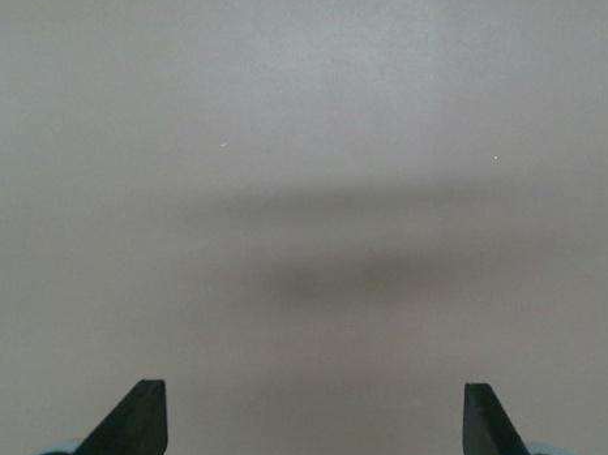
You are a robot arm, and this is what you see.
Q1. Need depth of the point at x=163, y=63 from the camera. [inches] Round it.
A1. 20

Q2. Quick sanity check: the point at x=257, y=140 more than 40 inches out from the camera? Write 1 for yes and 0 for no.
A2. 0

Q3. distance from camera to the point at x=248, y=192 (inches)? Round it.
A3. 21

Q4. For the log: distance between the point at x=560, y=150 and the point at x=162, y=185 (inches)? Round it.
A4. 16

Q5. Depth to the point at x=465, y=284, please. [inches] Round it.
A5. 21

